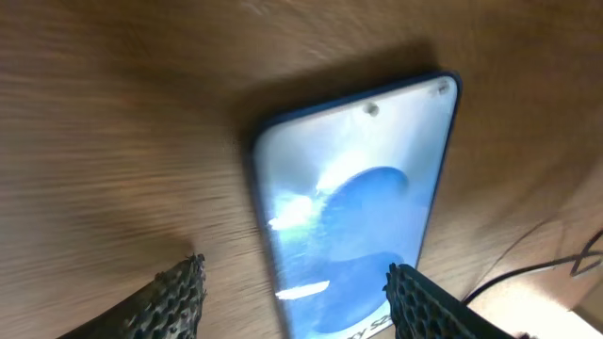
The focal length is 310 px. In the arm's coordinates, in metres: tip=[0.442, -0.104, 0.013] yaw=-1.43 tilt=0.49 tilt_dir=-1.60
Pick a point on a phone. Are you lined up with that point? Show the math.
Phone: pixel (346, 154)
Where the gripper would land: (281, 249)
Error right in the image ~ 0.022 m
Error up in the image ~ 0.033 m
Image right, in the arm's axes = (cos(yaw), sin(yaw)) = (cos(-1.43), sin(-1.43)) = (0.140, -0.990)
Image up, in the arm's axes = (-sin(yaw), cos(yaw)) = (0.990, 0.140)
Move = error right * image right + error up * image up = 0.022 * (0.140, -0.990) + 0.033 * (0.990, 0.140) = (0.036, -0.017) m
Target = tip + move = (0.442, -0.104) + (0.036, -0.017) = (0.478, -0.121) m
Length of the move = sqrt(0.036**2 + (-0.017)**2) = 0.040 m
Lined up (within 0.02 m)? 0.040 >= 0.02, so no
